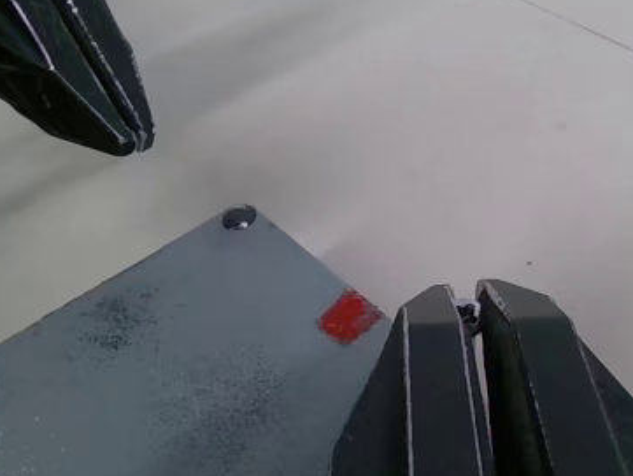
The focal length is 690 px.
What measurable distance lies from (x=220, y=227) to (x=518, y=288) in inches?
3.34

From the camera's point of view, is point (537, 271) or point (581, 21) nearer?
point (537, 271)

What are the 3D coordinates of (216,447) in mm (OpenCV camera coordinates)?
(-17, 35, 115)

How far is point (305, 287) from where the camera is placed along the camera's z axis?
0.139 m

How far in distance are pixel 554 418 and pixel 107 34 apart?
0.111m

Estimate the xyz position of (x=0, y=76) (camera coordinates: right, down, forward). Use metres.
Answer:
(-0.058, -0.030, 0.137)

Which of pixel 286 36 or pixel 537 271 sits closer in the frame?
pixel 537 271

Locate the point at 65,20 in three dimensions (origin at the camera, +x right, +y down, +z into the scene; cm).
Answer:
(-4.6, -4.0, 13.5)

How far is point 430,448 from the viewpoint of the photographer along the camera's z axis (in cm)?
6.3

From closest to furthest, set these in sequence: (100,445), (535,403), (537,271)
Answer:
(535,403) < (100,445) < (537,271)

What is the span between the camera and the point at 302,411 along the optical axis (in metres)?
0.117

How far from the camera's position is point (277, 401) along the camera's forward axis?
0.119m

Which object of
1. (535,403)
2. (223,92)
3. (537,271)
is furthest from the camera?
(223,92)

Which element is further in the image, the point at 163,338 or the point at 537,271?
the point at 537,271

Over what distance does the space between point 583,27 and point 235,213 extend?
20.5 cm

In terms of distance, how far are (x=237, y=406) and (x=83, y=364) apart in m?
0.031

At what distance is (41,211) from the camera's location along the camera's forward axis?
239 millimetres

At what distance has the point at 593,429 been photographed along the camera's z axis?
6.2 centimetres

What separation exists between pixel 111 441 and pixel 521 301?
74 mm

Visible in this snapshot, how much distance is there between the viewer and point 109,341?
0.133 meters

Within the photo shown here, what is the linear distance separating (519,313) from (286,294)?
0.222 feet

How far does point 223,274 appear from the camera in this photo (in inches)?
5.68

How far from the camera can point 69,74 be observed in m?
0.132
